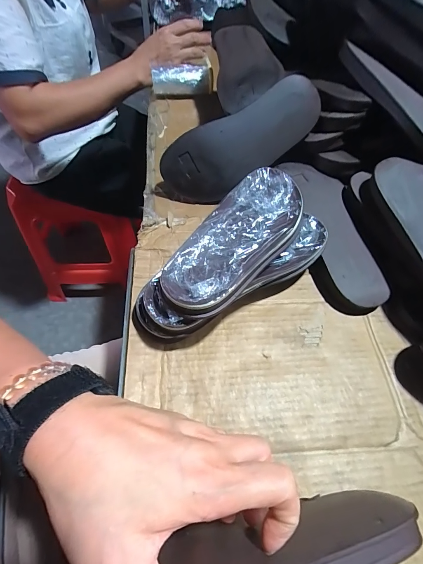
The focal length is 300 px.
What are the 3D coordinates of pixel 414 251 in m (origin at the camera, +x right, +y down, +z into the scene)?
(0.200, -0.030, 0.296)

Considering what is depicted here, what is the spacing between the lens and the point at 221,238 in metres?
0.291

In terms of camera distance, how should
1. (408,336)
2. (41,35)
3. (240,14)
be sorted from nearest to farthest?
(408,336) → (41,35) → (240,14)

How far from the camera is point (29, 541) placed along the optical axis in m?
0.271

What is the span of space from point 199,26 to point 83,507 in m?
0.696

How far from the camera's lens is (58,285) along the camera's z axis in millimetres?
1096

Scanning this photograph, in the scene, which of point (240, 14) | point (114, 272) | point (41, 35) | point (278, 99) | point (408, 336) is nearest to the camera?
point (408, 336)

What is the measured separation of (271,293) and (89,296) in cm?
105.0

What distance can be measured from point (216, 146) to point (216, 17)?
1.611ft

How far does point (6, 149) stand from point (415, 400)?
84.5 centimetres

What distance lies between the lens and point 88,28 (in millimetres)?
663

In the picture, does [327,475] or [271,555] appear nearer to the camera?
[271,555]

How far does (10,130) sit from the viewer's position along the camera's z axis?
0.634m

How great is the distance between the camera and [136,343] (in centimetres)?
29.2

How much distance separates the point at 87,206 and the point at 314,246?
2.306 ft

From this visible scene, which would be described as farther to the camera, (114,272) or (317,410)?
(114,272)

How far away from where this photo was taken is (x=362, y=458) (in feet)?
0.817

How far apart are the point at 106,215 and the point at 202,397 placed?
2.349 ft

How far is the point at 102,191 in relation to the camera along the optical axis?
0.736 meters

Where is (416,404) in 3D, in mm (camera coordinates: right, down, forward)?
(190, 114, 278)

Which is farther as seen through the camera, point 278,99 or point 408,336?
point 278,99

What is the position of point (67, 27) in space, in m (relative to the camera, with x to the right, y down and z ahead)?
(-0.277, -0.490, 0.577)

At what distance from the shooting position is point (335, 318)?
32.4 centimetres
